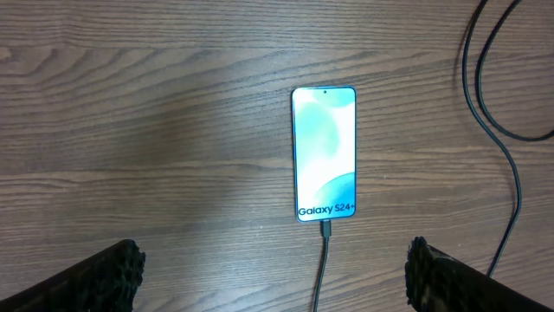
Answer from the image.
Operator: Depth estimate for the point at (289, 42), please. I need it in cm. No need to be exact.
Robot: 31 centimetres.
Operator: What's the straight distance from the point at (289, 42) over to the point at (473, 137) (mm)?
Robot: 276 millimetres.
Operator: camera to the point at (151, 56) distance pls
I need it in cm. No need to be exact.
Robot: 29 centimetres.
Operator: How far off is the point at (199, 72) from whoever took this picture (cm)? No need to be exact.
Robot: 30 centimetres.
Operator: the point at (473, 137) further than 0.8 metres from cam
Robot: No.
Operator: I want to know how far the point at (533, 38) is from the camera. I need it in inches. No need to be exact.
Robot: 14 inches.
